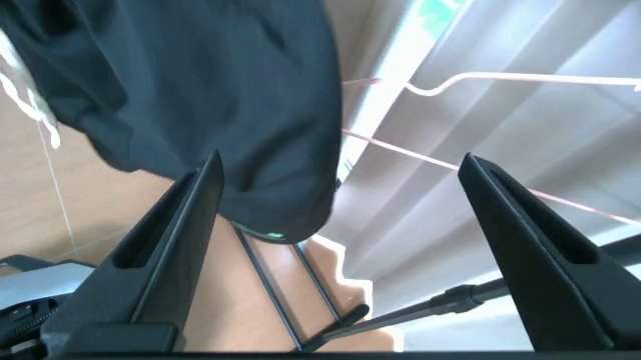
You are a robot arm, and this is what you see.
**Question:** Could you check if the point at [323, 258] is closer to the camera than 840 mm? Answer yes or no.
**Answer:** No.

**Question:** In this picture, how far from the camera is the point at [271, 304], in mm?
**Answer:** 1100

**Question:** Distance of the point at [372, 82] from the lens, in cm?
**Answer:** 65.2

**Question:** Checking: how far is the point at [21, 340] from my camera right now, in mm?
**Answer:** 745

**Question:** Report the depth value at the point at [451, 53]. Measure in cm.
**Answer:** 51.2

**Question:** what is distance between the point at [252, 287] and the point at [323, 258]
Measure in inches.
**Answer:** 10.7

